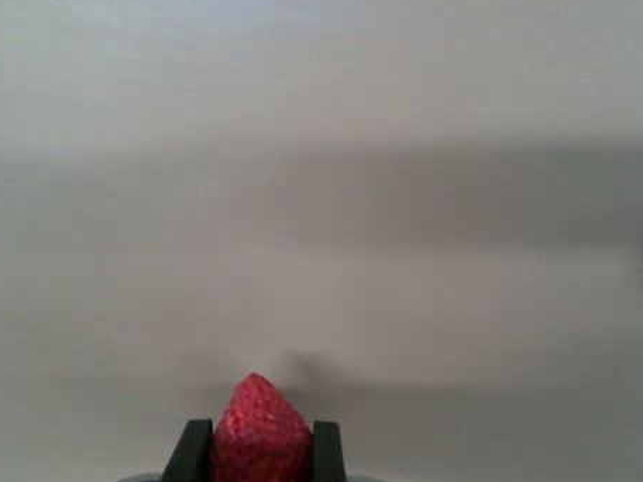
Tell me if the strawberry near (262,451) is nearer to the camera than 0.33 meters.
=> Yes
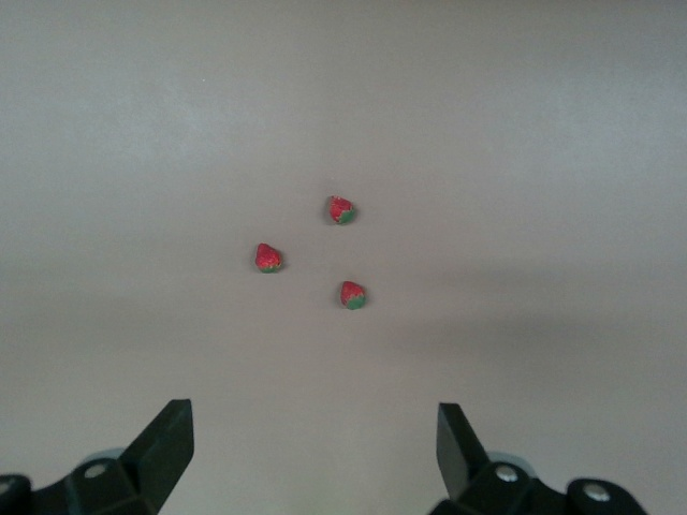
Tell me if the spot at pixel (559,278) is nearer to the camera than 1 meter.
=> Yes
